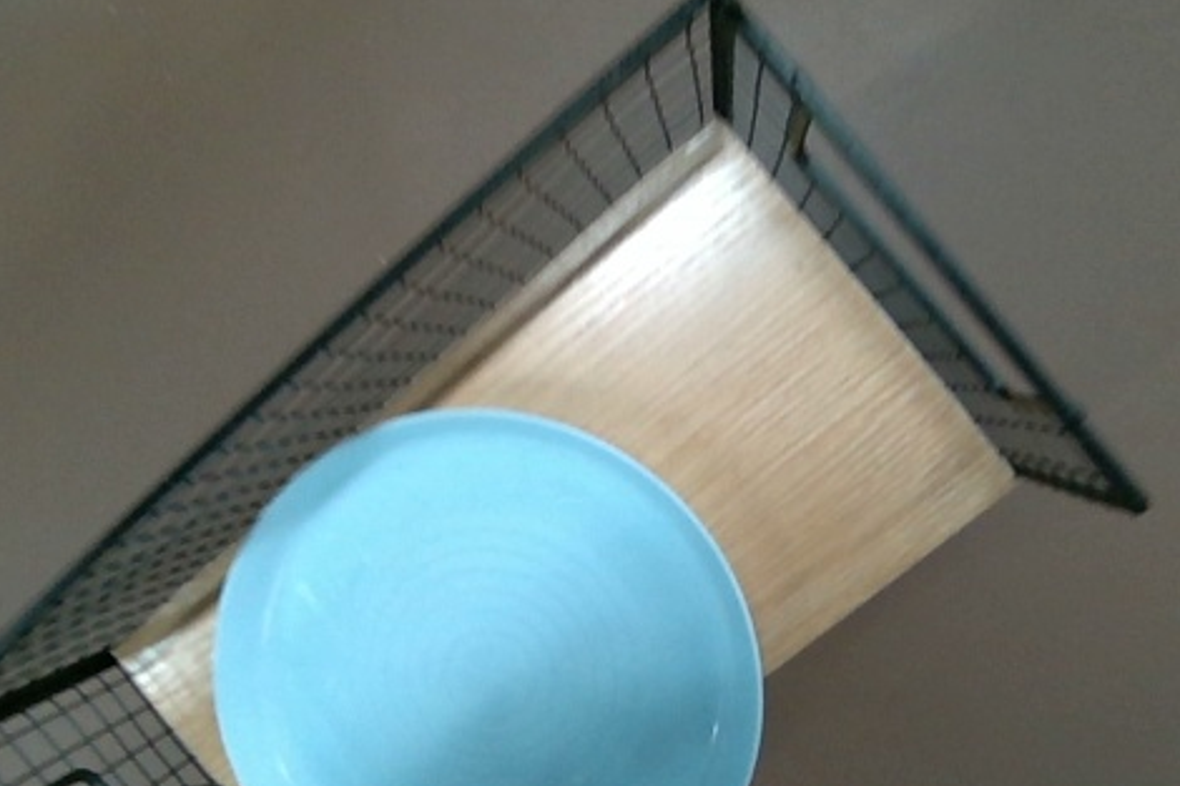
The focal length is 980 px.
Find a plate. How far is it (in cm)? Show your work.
Pixel: (490, 661)
Opposite edges: (217, 681), (759, 681)
Apparent span = 759 - 217 = 542 px
True span: about 18.6 cm
Depth = focal length * true span / apparent span = 980 * 18.6 / 542 = 33.6 cm
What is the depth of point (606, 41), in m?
0.467
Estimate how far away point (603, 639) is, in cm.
32.5
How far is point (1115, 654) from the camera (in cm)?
46.5
